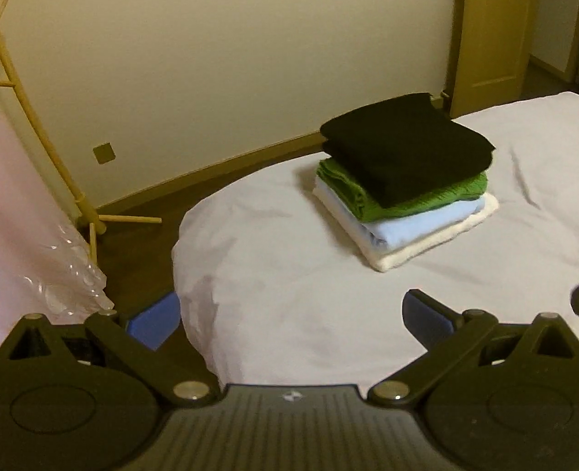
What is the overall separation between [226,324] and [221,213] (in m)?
0.244

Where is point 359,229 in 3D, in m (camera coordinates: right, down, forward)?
(0.118, -0.010, 0.565)

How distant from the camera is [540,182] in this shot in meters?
0.626

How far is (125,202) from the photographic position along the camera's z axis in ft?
5.060

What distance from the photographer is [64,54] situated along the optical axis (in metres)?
0.959

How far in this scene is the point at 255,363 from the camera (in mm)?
476

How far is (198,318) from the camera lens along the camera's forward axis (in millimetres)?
604

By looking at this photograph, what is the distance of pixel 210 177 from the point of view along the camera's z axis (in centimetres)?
164.7

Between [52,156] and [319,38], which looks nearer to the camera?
[52,156]

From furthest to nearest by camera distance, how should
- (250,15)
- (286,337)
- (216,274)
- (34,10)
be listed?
1. (250,15)
2. (34,10)
3. (216,274)
4. (286,337)

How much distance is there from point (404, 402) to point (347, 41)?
5.509ft

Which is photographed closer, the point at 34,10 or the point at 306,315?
the point at 306,315

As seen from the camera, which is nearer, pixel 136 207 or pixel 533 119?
pixel 533 119

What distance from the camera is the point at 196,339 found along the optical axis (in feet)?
2.019

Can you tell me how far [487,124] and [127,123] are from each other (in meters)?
1.363

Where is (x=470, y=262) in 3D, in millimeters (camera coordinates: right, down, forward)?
(325, 54, 551)

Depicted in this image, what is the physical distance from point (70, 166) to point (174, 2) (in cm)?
85.6

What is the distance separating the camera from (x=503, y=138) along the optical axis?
29.29 inches

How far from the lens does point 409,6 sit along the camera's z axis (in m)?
1.359

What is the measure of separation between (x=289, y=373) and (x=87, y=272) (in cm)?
92.7

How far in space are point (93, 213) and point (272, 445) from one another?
1.451 metres

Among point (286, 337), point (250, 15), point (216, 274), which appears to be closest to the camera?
point (286, 337)

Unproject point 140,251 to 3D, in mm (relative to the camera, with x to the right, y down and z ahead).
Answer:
(-646, 75, 1375)
